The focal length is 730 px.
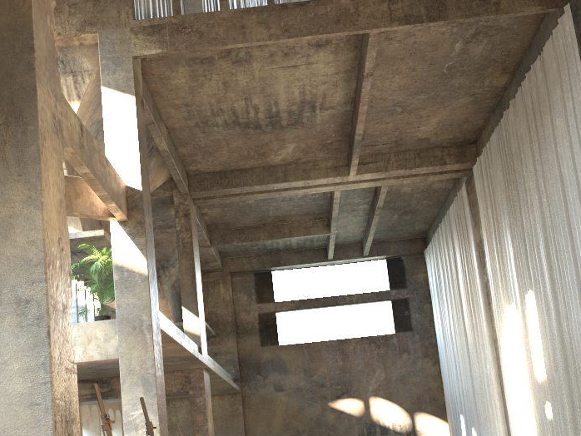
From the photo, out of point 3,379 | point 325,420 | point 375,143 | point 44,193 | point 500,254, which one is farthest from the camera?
point 325,420

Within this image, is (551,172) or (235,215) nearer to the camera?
(551,172)

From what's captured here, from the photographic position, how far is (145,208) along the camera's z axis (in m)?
13.2

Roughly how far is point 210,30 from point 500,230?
8.97 meters

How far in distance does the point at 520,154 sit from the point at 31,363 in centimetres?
1361

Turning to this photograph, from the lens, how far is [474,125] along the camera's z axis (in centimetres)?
1995

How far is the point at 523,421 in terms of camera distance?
17414 mm

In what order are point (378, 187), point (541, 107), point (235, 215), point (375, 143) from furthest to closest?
point (235, 215) → point (378, 187) → point (375, 143) → point (541, 107)

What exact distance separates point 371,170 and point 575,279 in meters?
8.24

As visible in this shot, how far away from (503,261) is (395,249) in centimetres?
1122

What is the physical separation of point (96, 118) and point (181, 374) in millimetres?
7310

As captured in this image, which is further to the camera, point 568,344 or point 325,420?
point 325,420

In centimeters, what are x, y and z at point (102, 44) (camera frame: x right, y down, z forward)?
(-344, -313, 1408)

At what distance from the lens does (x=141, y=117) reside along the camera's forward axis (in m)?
14.1

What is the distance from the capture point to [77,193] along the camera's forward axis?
12.6 metres

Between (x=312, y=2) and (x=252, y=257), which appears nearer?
(x=312, y=2)

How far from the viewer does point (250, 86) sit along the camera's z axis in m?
16.7

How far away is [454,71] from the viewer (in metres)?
17.1

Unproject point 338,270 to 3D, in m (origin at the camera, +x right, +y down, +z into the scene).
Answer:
(3.85, 4.24, 58.97)

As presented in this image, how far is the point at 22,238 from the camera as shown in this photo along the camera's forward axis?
227 inches

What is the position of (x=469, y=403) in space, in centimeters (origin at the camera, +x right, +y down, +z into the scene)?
(581, 599, 2320)

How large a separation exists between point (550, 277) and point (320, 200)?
10390mm

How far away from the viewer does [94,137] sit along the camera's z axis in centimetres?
1602
